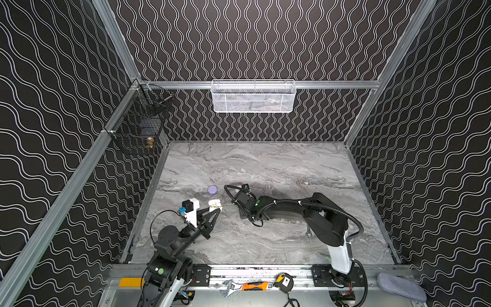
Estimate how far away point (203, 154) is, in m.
1.170
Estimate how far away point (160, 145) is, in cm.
123.1
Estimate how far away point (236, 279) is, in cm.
76.1
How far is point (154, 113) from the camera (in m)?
0.940
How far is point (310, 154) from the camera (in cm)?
117.1
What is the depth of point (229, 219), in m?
0.912
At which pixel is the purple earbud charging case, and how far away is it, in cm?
(212, 189), 100.4 cm
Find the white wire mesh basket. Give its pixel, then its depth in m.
(241, 96), 1.038 m
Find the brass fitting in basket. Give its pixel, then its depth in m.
(150, 140), 0.831 m
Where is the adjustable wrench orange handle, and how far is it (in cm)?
(233, 287), 73.3 cm
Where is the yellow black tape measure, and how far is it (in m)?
(284, 282), 0.721 m
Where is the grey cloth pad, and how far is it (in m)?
(402, 287), 0.713 m
